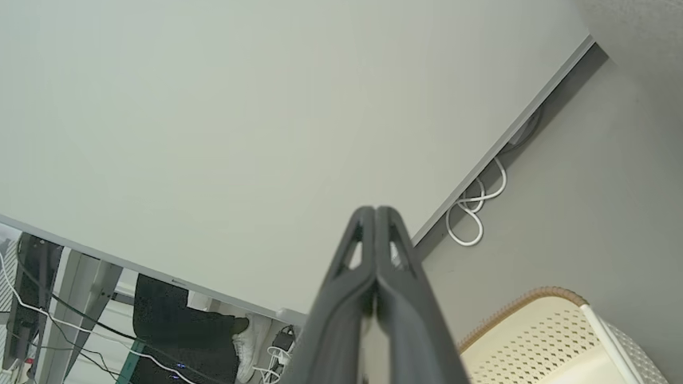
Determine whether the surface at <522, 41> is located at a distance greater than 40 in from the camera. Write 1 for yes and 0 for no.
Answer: 0
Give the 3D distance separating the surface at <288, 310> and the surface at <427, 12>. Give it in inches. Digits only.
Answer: 30
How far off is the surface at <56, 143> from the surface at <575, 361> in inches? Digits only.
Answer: 36
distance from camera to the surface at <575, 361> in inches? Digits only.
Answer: 19
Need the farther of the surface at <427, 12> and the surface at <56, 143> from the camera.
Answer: surface at <56, 143>
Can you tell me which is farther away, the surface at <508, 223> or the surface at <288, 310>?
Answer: surface at <288, 310>
